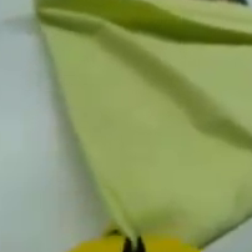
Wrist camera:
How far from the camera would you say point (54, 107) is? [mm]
145 mm
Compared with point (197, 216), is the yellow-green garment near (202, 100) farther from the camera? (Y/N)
Y
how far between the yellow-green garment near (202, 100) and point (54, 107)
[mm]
98 mm
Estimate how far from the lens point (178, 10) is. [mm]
222 mm
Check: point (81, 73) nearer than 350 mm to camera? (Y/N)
Y
